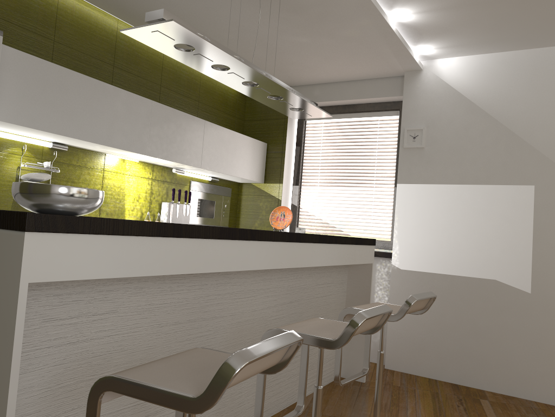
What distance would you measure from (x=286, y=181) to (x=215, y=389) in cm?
412

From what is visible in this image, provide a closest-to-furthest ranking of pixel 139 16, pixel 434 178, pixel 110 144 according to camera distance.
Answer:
pixel 110 144, pixel 139 16, pixel 434 178

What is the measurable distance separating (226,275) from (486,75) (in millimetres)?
2917

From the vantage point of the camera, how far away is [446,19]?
3481 mm

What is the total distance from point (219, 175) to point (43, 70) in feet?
6.74

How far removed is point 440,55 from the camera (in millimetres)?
4139

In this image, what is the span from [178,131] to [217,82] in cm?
117

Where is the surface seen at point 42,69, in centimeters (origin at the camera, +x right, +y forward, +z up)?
(-143, 292, 84)

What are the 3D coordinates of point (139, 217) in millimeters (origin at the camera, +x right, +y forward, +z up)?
(-1175, 4096, -76)

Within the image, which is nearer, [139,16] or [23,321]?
[23,321]

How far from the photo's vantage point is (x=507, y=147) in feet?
12.8

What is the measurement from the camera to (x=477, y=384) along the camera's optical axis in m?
3.87

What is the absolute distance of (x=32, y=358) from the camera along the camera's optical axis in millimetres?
1580

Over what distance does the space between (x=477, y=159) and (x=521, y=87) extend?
0.66 metres

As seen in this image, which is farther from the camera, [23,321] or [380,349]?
[380,349]

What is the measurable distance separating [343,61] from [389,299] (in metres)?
2.14

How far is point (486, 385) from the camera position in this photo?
3.84 metres

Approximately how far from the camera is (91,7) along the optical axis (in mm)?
3594

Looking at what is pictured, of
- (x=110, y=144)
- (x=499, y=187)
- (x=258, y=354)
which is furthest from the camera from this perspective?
(x=499, y=187)

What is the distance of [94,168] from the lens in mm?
3676

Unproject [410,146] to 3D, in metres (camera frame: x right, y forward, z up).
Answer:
(1.18, 4.27, 0.55)

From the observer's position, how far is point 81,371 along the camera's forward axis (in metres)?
1.75

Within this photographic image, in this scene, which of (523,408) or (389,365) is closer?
(523,408)
